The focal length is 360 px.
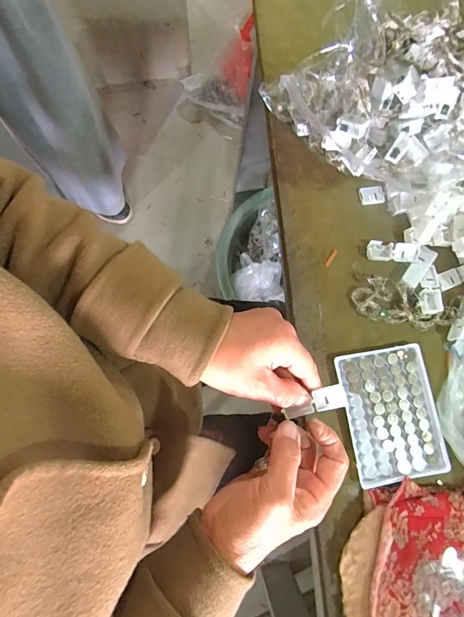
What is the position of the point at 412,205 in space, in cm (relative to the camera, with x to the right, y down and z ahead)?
(19.5, -11.1, 38.8)

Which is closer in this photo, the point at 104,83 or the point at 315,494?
the point at 315,494

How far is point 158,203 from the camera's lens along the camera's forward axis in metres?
1.120

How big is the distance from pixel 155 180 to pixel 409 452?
1.013 metres

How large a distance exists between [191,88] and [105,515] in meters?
1.226

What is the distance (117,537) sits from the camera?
21.4 cm

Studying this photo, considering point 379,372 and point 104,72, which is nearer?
point 379,372

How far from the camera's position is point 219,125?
115.9 centimetres

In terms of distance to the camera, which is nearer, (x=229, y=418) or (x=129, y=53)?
(x=229, y=418)

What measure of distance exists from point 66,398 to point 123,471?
5.8 centimetres

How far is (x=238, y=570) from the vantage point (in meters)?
0.246

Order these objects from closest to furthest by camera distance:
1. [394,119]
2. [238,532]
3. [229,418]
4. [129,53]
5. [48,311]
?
[48,311], [238,532], [394,119], [229,418], [129,53]

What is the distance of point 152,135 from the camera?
1.139m

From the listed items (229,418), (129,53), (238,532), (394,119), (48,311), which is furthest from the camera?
(129,53)

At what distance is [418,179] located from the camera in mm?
390

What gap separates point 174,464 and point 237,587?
13.4 cm

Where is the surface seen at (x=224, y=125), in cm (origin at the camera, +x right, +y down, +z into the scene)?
(-2.4, -59.2, 116.2)

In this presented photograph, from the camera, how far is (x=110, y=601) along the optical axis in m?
0.215

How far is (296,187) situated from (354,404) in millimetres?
240

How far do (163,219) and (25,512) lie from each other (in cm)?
102.8

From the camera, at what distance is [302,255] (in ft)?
1.278

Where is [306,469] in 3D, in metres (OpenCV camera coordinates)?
(0.062, 0.133, 0.296)

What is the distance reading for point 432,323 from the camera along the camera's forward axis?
1.246 ft
